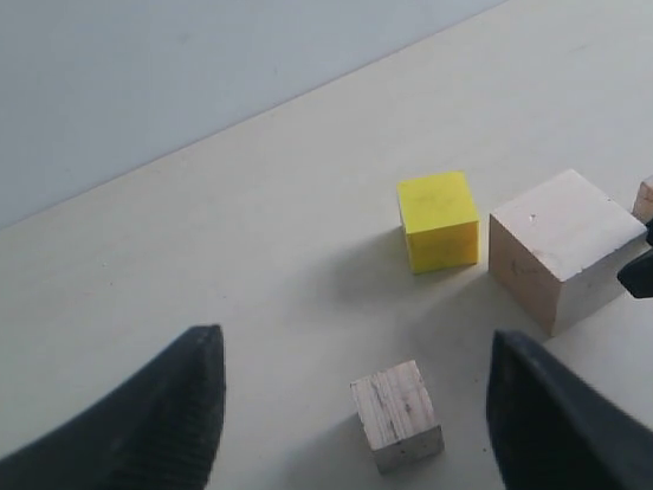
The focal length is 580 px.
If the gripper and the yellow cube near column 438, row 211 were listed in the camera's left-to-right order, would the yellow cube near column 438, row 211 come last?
yes
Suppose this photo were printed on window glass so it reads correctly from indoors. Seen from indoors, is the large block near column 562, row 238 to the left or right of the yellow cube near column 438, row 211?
right
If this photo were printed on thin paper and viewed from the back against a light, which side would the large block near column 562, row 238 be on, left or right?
left
